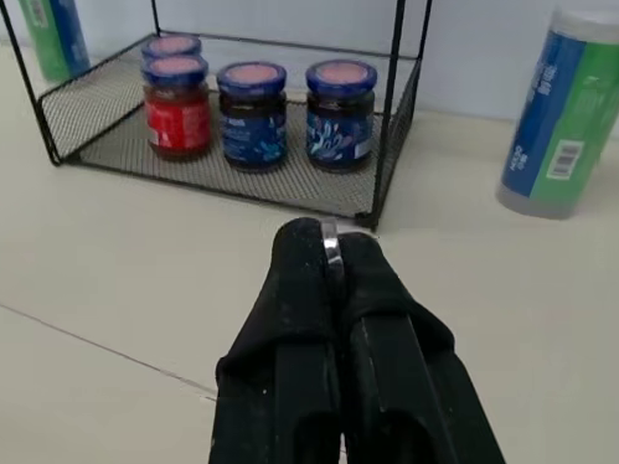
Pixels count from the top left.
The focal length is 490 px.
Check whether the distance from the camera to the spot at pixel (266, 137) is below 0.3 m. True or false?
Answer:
false
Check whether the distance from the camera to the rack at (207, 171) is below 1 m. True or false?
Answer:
true
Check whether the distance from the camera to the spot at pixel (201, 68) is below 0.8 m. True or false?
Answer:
true
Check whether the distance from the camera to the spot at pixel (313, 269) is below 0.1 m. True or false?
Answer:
true
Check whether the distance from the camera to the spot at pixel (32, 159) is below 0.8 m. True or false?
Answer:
true
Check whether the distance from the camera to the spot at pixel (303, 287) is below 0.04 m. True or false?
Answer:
false
